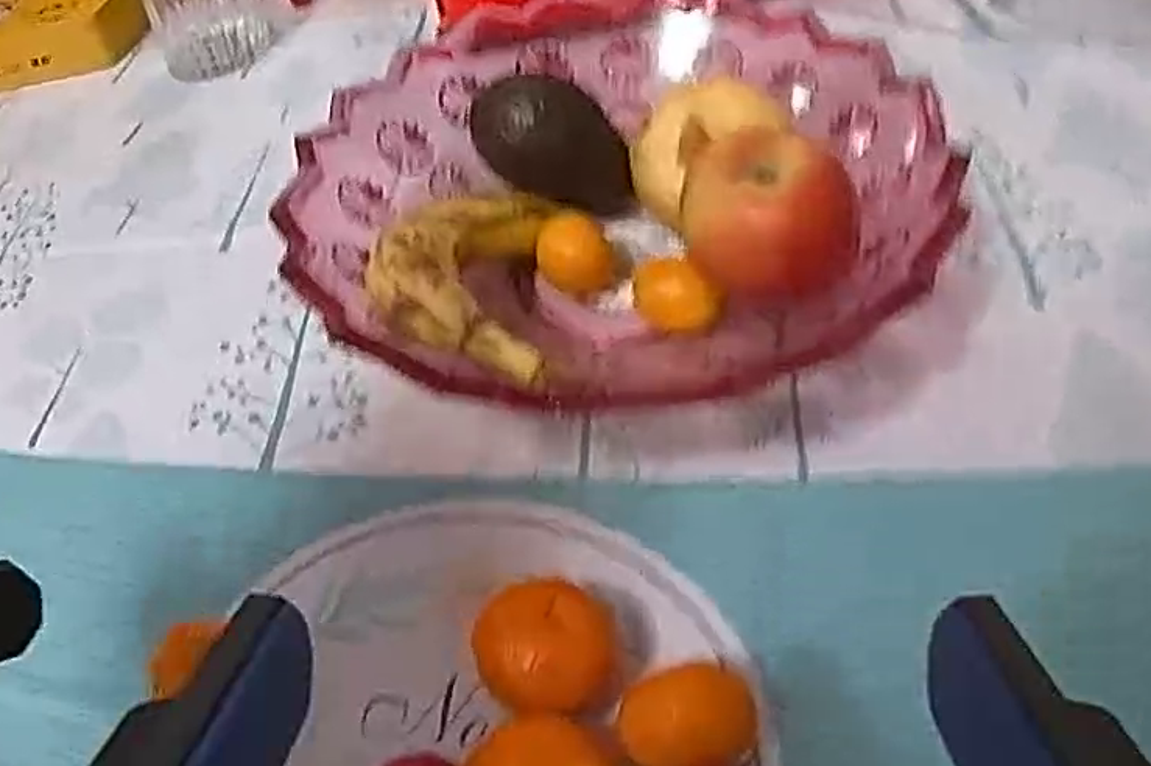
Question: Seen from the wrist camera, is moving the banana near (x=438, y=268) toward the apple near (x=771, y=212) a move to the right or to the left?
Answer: right

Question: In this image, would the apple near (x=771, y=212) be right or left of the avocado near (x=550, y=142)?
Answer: right

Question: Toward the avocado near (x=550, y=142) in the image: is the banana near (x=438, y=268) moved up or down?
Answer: up

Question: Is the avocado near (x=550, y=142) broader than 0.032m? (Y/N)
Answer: Y

